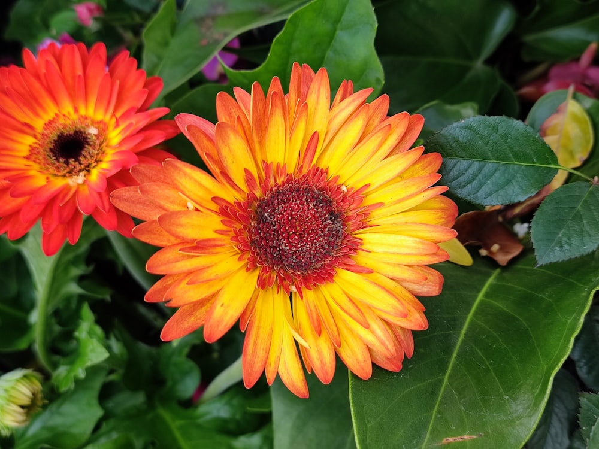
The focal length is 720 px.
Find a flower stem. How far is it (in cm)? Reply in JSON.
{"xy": [44, 327], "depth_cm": 25.7}
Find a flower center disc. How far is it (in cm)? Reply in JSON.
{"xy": [296, 228], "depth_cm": 21.4}
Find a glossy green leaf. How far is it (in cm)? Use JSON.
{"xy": [493, 160], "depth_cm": 20.7}
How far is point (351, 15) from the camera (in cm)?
22.4
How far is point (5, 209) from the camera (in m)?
0.198
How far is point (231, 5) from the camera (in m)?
0.252
